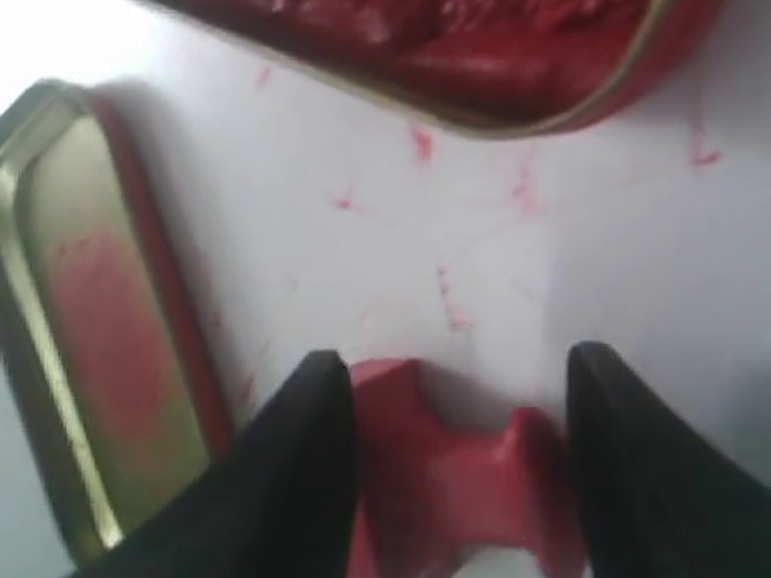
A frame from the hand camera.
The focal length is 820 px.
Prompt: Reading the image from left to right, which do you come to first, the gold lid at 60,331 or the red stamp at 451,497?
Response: the gold lid

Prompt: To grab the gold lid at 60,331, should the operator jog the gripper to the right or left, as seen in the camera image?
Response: left

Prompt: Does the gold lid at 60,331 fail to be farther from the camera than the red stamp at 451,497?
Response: no

